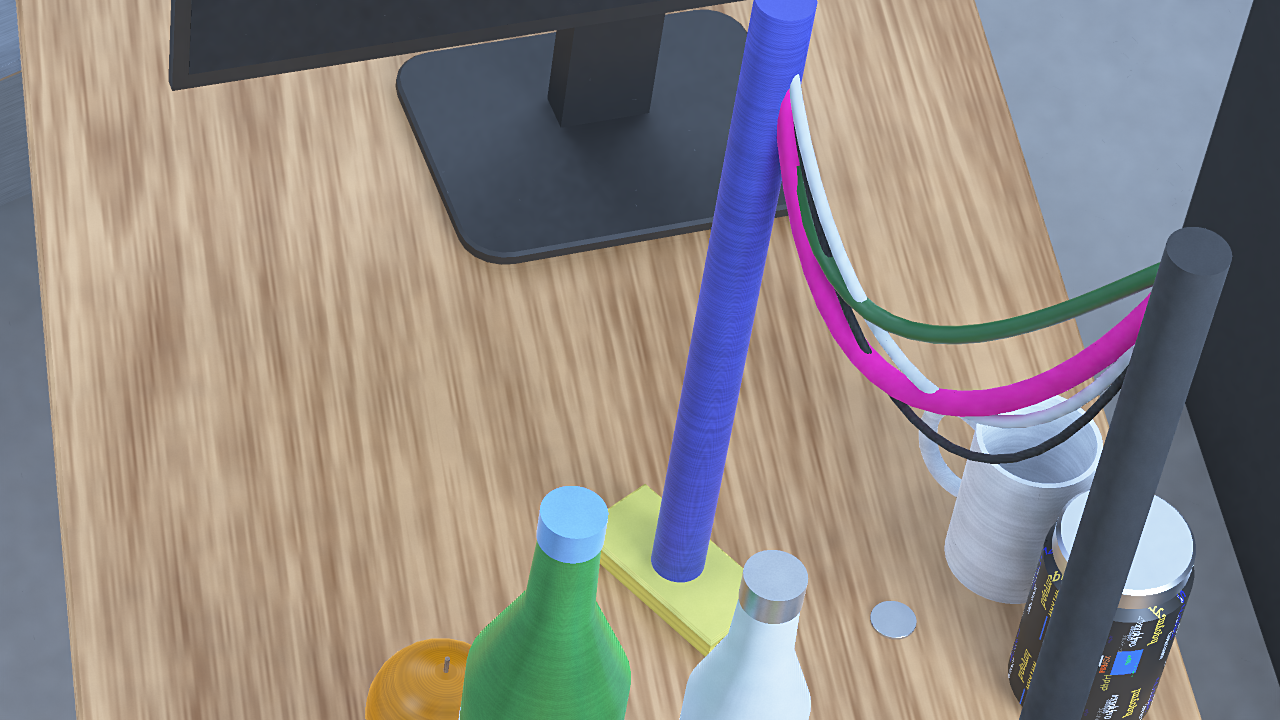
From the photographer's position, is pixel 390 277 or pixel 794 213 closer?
pixel 794 213

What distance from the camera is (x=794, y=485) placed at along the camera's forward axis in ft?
6.99

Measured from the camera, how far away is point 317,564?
6.750 feet

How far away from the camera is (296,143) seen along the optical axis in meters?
2.26

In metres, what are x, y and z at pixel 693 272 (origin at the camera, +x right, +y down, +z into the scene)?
(0.030, -0.050, 2.230)

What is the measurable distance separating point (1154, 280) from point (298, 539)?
57.9 cm

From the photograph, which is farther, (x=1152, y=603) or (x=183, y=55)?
(x=183, y=55)

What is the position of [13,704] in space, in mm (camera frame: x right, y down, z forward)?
(-452, 249, 2829)

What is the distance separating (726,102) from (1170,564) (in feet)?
1.58

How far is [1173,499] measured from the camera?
3088 mm

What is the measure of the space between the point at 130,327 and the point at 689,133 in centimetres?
35.7

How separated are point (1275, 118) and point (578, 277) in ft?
2.90

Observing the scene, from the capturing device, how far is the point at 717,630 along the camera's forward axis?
2.04 m

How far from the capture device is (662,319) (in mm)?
2203

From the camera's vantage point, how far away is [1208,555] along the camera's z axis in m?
3.05

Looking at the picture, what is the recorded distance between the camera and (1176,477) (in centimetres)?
310.4

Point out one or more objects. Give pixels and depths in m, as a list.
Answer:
- monitor [518,109]: 2.288 m
- mug [1010,499]: 2.034 m

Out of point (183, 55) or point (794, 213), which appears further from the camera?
point (183, 55)
